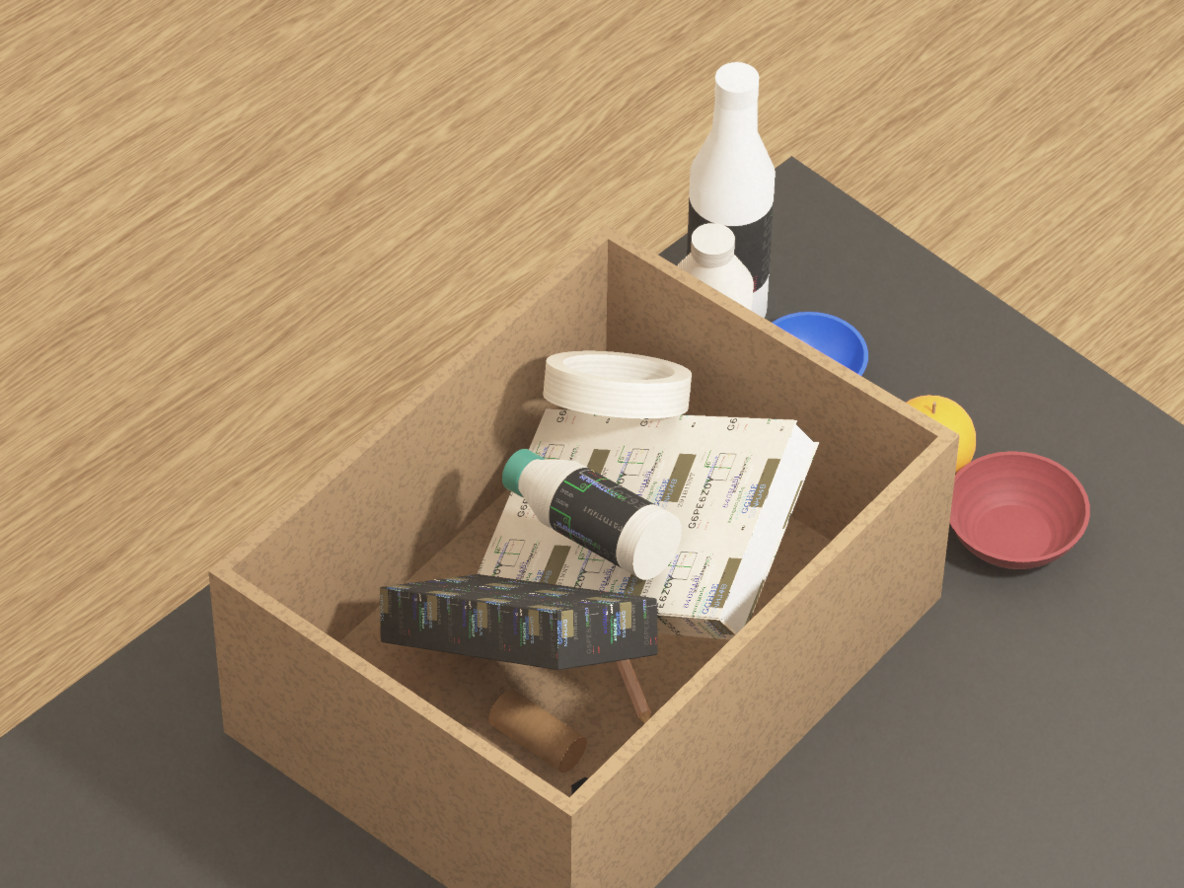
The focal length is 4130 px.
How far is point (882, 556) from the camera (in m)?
2.71
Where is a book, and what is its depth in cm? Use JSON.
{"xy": [692, 481], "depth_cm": 273.6}
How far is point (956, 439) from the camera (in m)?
2.71
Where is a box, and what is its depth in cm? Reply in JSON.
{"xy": [519, 621], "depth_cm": 264.0}
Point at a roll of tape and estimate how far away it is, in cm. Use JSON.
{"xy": [617, 384], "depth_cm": 274.6}
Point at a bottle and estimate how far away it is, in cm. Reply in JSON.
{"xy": [595, 512], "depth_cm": 269.1}
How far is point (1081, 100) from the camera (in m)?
4.45
